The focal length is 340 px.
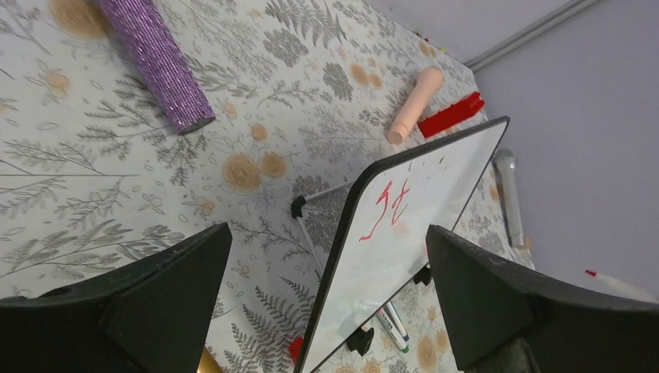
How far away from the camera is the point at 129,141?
10.58 inches

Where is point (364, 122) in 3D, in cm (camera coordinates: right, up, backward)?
(4.9, 10.0, -49.5)

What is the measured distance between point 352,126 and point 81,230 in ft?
1.110

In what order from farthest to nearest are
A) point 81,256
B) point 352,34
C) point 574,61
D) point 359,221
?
point 574,61, point 352,34, point 81,256, point 359,221

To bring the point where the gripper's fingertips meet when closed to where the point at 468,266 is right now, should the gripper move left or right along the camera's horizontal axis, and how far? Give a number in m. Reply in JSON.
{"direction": "right", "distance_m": 0.045}

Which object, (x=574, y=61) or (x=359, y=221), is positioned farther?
(x=574, y=61)

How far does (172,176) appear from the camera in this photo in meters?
0.283

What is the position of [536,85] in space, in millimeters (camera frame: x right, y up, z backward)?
(506, 257, -815)

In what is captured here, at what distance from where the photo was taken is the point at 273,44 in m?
0.417

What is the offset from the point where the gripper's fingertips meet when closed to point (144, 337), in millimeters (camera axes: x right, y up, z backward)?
(-44, -18, 67)

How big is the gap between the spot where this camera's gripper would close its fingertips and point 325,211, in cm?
23.9

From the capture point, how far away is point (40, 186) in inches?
8.75

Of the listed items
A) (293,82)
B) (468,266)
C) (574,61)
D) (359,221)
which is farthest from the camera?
(574,61)

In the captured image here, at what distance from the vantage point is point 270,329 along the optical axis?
29.9 cm

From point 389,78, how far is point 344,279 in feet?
1.486

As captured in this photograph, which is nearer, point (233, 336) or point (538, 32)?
point (233, 336)

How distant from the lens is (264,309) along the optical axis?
0.991 ft

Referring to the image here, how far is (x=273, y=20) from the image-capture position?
16.95 inches

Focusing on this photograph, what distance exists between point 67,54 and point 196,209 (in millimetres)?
155

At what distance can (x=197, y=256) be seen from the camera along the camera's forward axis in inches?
4.42

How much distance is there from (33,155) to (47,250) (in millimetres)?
66

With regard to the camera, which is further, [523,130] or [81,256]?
[523,130]

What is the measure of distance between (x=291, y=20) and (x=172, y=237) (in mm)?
337

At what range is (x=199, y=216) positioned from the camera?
0.288m

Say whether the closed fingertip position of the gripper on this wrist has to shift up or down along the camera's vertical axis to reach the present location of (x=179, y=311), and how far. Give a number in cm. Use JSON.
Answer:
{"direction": "down", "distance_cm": 1.8}

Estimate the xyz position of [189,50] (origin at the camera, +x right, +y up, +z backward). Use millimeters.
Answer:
(-142, 140, -333)
